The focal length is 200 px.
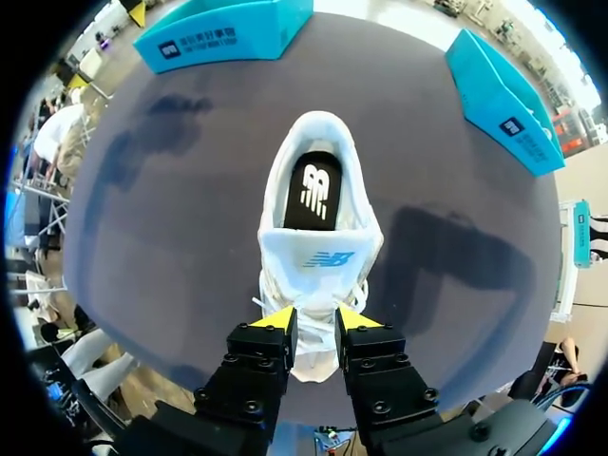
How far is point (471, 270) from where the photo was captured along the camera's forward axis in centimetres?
26.6

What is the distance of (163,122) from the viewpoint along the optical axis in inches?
9.92

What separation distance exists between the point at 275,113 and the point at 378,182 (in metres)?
0.189

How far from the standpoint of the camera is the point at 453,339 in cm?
25.4

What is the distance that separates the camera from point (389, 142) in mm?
272

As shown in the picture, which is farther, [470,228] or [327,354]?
[470,228]

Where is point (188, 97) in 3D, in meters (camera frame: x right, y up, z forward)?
(-0.249, 0.264, 0.258)

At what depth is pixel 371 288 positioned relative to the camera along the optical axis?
25.3 cm

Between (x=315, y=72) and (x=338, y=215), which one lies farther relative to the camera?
(x=315, y=72)

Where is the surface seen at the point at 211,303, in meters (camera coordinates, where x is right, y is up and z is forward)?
(-0.147, -0.097, 0.237)

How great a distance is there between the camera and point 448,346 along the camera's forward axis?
25.3cm

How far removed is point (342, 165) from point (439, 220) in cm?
18.6

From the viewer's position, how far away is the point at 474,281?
0.869 feet

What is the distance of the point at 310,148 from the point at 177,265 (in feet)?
0.796

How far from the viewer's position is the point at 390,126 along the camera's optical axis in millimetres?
275

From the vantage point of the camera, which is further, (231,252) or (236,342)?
(231,252)

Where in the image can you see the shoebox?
[224, 34]

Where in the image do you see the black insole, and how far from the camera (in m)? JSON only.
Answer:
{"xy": [314, 192], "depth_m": 0.207}

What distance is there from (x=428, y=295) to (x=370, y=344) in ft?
0.783
